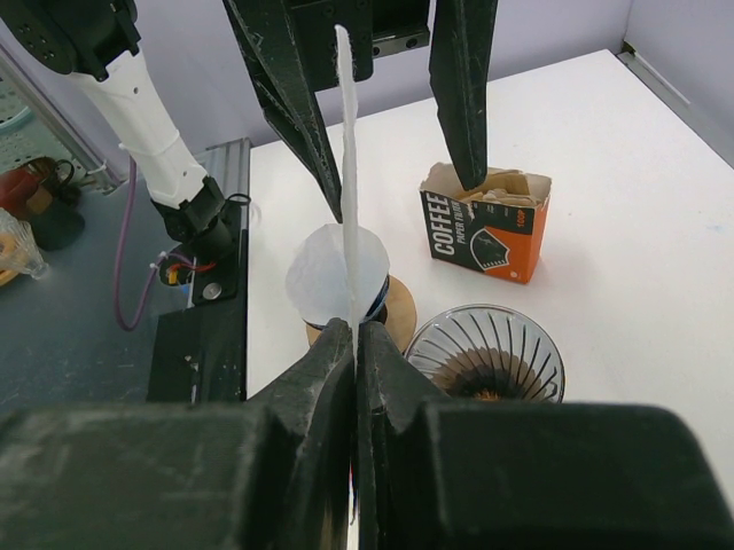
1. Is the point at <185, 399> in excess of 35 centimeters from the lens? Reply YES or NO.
YES.
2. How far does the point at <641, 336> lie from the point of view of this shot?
50.0 centimeters.
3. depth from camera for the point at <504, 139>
74.0 centimeters.
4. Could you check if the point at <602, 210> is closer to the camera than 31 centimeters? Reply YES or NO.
NO.
